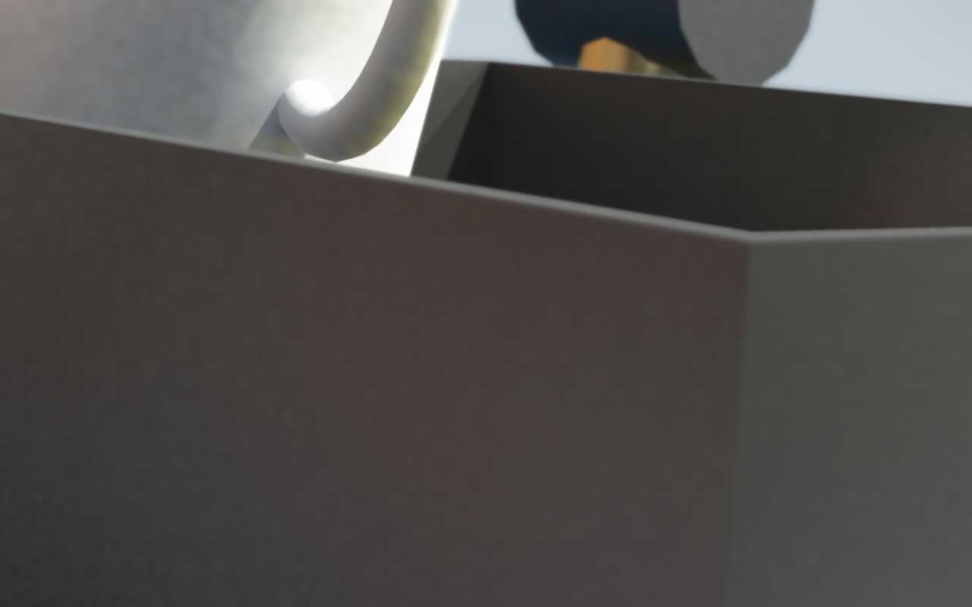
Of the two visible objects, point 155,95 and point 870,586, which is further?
point 155,95

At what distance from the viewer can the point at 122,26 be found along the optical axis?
40.7cm

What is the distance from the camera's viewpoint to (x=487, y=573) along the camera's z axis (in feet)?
0.759

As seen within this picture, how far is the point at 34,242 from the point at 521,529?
0.345ft

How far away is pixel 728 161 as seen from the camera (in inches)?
22.61

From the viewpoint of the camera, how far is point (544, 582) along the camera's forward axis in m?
0.224

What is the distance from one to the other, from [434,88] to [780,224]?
121 millimetres

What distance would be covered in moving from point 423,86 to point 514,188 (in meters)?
0.206

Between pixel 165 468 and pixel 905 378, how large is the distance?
10.2 centimetres

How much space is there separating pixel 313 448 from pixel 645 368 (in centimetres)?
5.6

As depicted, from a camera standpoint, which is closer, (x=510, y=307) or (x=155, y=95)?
(x=510, y=307)

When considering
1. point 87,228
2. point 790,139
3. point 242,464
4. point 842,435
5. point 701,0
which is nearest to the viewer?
point 842,435

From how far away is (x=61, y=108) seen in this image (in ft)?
1.358

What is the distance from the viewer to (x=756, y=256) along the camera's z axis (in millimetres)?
201

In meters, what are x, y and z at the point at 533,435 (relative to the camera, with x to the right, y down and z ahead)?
(0.004, 0.012, 0.225)

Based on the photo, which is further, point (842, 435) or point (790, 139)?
point (790, 139)

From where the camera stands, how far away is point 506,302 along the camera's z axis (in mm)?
227

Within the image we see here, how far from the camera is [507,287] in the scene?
8.94 inches

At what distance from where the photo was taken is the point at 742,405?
0.663 feet

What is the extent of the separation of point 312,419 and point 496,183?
396 mm

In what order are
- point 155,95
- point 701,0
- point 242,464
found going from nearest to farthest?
point 242,464 → point 155,95 → point 701,0

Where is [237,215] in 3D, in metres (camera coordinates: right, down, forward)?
(-0.028, -0.010, 0.266)

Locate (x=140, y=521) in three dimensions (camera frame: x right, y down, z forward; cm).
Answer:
(-4.2, 2.6, 28.7)
